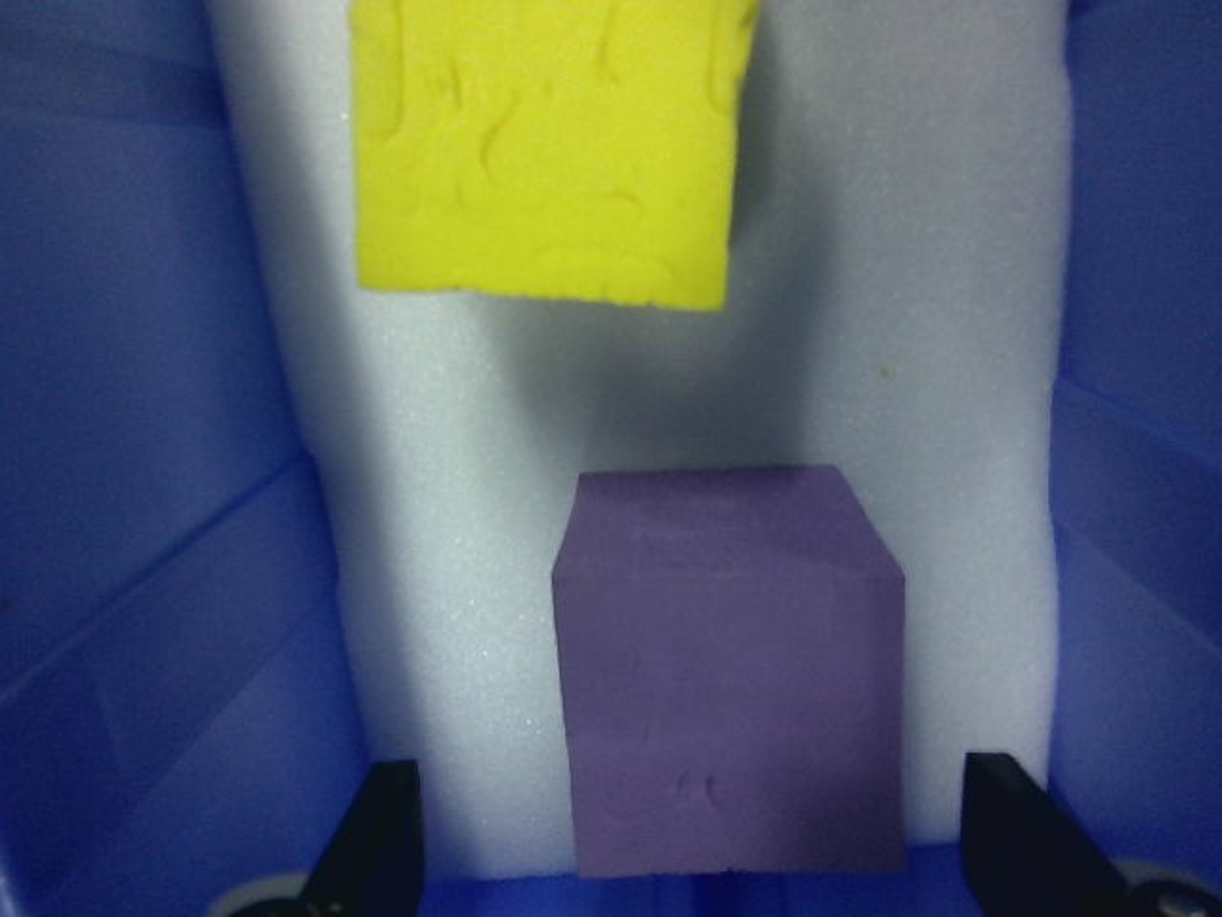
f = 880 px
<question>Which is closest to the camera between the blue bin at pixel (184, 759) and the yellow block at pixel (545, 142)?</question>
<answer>yellow block</answer>
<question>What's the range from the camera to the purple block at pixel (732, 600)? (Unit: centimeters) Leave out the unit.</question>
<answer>15.0</answer>
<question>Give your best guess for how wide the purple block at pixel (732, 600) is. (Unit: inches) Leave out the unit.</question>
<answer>2.3</answer>
